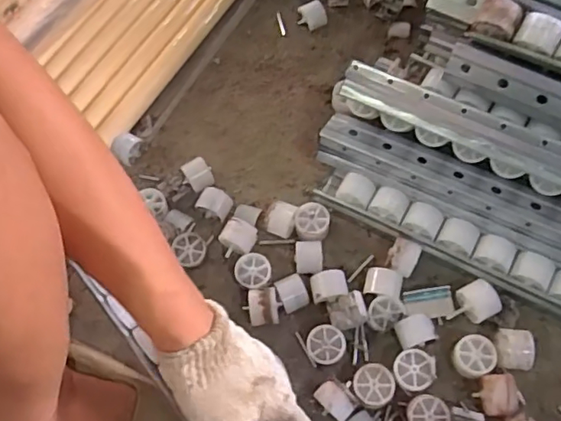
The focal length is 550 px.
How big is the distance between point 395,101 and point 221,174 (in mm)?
208

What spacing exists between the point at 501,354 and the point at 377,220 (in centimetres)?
16.4

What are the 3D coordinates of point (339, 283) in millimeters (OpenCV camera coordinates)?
(56, 69, 526)

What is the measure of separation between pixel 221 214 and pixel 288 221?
7.4 centimetres

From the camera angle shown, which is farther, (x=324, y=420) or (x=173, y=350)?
(x=324, y=420)

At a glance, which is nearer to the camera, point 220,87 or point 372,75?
point 372,75

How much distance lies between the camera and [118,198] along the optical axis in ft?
1.144

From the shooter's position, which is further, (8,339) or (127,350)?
(127,350)

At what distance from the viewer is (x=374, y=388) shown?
48.6cm

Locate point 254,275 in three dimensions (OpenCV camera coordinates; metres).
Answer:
(-0.025, 0.064, 0.539)

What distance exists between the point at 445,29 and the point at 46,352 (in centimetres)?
47.8

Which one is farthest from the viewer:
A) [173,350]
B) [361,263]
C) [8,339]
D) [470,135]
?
[361,263]

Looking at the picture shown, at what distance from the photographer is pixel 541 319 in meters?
0.525

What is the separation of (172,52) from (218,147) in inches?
6.01

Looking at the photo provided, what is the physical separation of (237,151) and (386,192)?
0.177 metres

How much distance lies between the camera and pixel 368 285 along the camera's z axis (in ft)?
1.751

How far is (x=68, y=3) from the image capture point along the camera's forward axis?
690 millimetres

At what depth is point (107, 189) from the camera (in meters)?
0.344

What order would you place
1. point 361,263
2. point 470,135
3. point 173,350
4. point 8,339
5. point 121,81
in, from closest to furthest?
point 8,339 < point 173,350 < point 470,135 < point 361,263 < point 121,81

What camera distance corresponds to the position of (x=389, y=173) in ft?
1.764

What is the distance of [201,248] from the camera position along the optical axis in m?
0.553

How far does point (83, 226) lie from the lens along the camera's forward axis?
0.342 metres

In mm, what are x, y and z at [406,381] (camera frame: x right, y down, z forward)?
(111, 150, 487)
